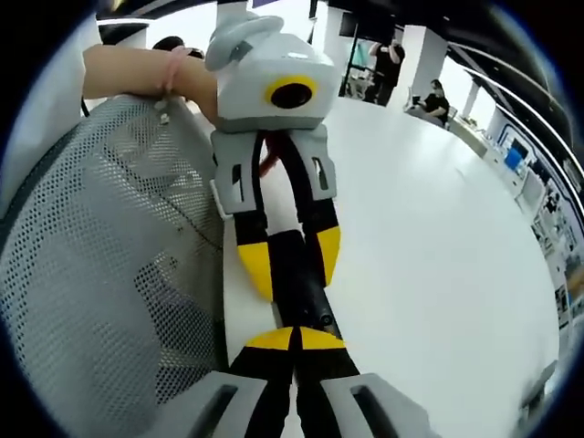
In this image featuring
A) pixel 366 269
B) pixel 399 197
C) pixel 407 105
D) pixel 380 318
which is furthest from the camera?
pixel 407 105

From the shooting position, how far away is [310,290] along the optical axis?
0.473 ft

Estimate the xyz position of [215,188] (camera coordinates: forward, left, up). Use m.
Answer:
(0.120, 0.051, 0.030)

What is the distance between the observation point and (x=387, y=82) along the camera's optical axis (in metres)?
1.46

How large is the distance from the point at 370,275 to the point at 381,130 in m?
0.43

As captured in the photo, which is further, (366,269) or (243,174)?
(366,269)

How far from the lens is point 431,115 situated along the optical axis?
5.619 feet

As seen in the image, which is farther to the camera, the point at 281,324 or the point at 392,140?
the point at 392,140

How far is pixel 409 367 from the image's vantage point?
11.7 cm

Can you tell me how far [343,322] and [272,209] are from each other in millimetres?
136

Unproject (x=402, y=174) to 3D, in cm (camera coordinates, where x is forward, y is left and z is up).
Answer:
(28.8, -19.4, 10.4)

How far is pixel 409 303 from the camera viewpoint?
0.15 m

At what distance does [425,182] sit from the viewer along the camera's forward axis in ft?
0.94

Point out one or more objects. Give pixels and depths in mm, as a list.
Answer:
- remote (299, 274): 149 mm

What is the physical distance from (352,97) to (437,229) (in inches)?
89.69

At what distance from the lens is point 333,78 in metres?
0.07

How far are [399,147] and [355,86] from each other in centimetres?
202.6

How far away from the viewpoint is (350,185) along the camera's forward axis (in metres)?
0.25
